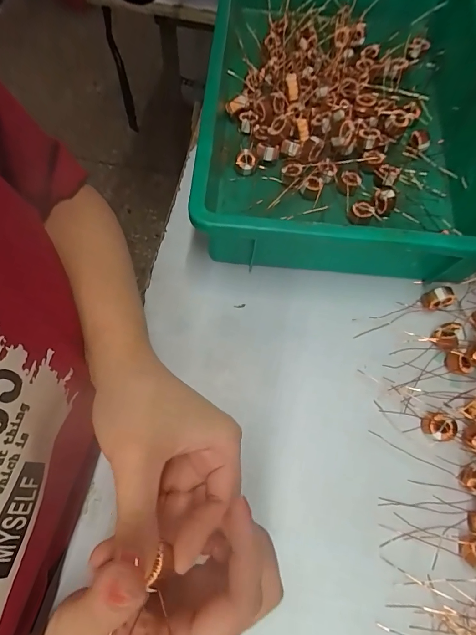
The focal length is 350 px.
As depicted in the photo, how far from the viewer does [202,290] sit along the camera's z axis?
13.91 inches

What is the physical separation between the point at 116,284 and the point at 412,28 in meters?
0.501

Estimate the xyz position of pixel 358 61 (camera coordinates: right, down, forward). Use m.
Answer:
(0.145, -0.305, 0.482)

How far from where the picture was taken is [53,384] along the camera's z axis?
192 millimetres

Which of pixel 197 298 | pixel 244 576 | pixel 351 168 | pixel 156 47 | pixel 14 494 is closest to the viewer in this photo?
pixel 244 576

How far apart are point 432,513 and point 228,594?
21.0 centimetres

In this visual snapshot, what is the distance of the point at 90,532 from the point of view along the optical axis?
0.823ft

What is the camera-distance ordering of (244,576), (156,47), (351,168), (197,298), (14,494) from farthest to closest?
(156,47)
(351,168)
(197,298)
(14,494)
(244,576)

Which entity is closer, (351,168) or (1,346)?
(1,346)

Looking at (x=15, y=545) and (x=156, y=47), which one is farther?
(x=156, y=47)

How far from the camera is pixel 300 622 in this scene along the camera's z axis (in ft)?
0.797

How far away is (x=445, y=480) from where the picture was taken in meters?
0.284

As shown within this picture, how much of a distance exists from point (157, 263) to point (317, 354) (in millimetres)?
182

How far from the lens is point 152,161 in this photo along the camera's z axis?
1626 millimetres

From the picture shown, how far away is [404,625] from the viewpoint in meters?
0.235

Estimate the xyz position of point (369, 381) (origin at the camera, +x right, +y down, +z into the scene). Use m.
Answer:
(0.118, 0.062, 0.321)

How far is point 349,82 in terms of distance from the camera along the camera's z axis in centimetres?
42.0

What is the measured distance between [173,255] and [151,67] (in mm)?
576

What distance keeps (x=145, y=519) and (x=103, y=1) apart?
29.10 inches

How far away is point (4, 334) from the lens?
0.167 m

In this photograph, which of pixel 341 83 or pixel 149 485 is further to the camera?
pixel 341 83

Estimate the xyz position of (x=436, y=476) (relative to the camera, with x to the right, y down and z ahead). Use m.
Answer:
(0.165, 0.136, 0.286)

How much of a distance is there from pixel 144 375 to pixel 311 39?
18.65 inches
